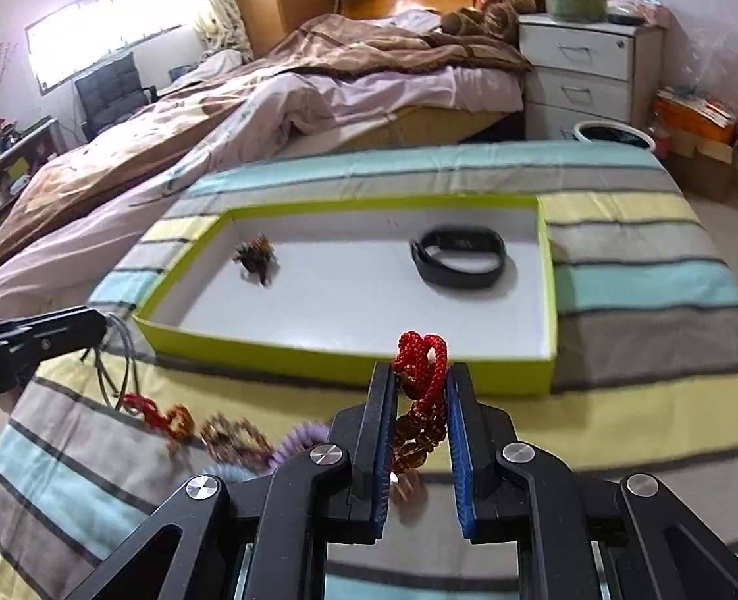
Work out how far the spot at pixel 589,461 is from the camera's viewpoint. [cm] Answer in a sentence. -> Measured from the camera, the spot at pixel 589,461 is 16 cm away.
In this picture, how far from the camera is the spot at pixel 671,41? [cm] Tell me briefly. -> The depth of the spot at pixel 671,41 is 91 cm.
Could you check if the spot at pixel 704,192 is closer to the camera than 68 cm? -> no
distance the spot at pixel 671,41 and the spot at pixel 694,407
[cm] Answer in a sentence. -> Taking depth into account, the spot at pixel 671,41 and the spot at pixel 694,407 are 151 cm apart.
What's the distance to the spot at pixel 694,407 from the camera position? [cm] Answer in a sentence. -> Seen from the camera, the spot at pixel 694,407 lies at a depth of 16 cm.
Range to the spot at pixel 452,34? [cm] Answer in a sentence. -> The estimated depth of the spot at pixel 452,34 from the camera is 119 cm.
